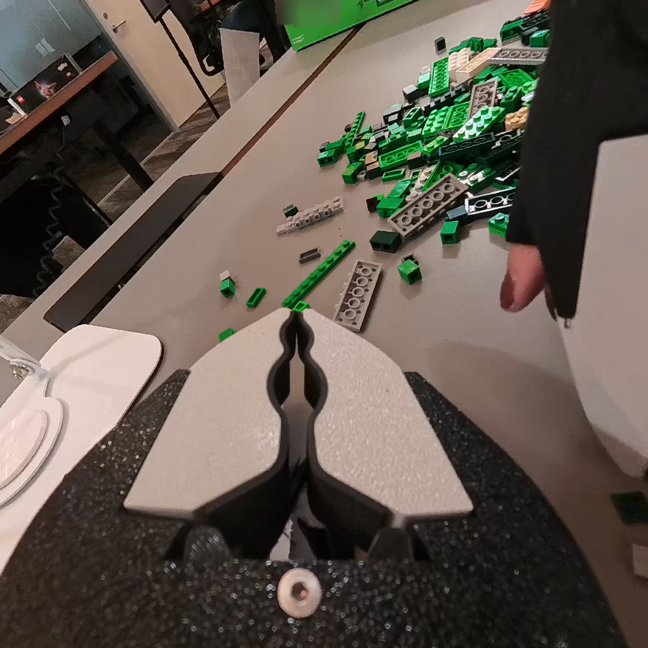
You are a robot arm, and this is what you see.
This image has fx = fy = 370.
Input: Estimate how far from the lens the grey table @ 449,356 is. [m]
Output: 0.172
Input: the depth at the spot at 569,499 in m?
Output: 0.123
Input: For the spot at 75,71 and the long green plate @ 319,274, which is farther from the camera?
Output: spot at 75,71
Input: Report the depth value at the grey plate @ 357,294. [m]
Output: 0.214
